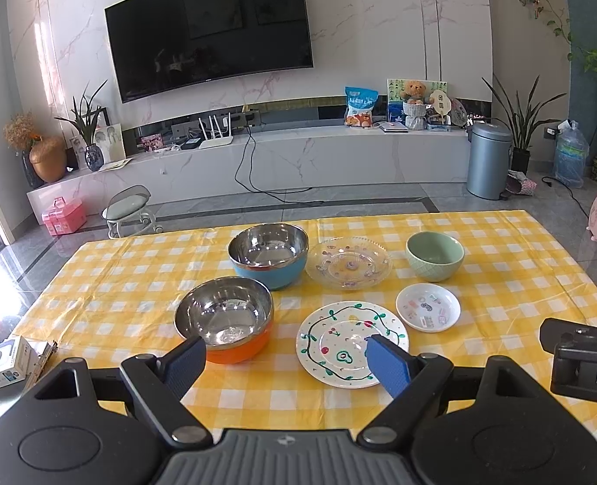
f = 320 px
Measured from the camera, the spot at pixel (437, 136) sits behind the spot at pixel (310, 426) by 54.2 inches.
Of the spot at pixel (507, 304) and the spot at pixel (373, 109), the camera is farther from the spot at pixel (373, 109).
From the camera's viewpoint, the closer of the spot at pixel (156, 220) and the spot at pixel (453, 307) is the spot at pixel (453, 307).
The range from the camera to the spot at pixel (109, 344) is 17.4 inches.
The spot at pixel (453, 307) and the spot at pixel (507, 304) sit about 4.1 inches from each other.
